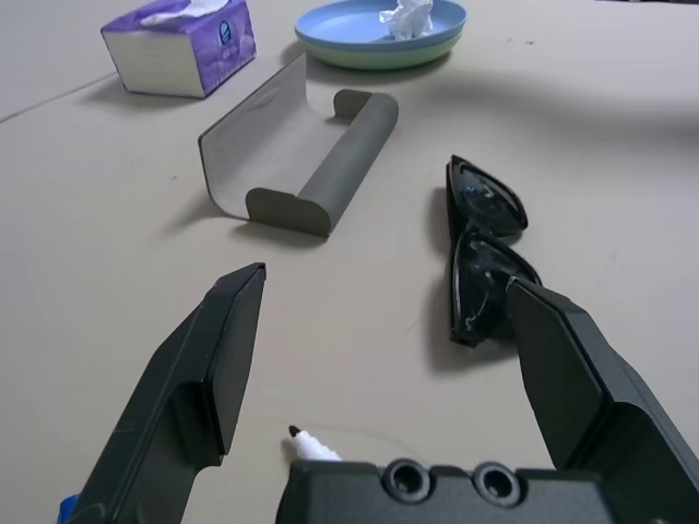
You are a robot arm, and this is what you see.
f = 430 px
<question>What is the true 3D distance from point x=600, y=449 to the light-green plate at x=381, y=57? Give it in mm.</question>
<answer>411 mm</answer>
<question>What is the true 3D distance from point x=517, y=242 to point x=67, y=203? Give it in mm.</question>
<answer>302 mm</answer>
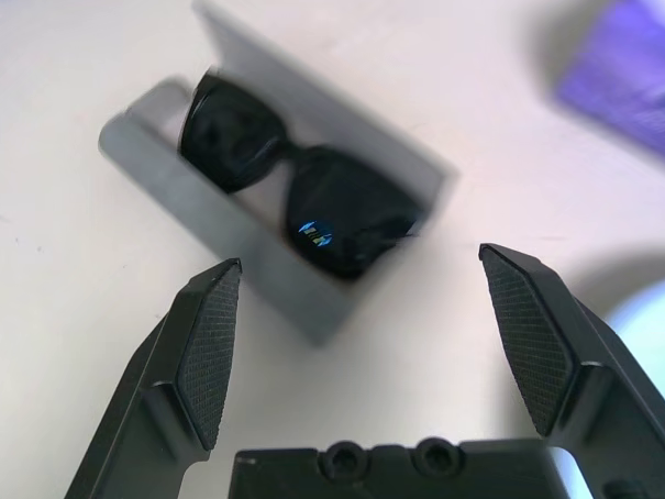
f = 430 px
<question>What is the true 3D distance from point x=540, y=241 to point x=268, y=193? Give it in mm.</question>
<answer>140 mm</answer>
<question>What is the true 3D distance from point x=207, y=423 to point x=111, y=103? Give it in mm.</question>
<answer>226 mm</answer>
